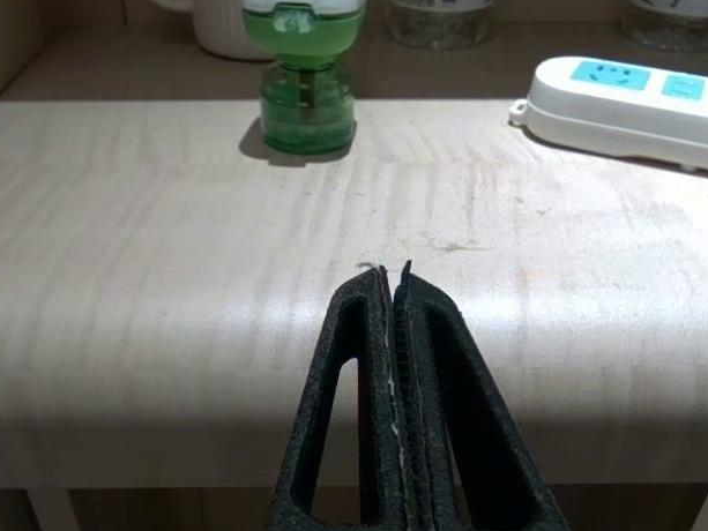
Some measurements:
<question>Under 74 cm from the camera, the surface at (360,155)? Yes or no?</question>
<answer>Yes.</answer>
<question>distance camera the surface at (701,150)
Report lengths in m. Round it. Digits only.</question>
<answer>0.34</answer>
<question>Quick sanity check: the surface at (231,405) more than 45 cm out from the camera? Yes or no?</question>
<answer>No.</answer>
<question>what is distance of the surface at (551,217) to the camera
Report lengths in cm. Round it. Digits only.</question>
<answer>31</answer>
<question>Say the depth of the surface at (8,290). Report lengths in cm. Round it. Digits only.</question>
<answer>27</answer>
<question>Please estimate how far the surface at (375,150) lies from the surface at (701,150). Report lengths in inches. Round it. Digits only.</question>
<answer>6</answer>
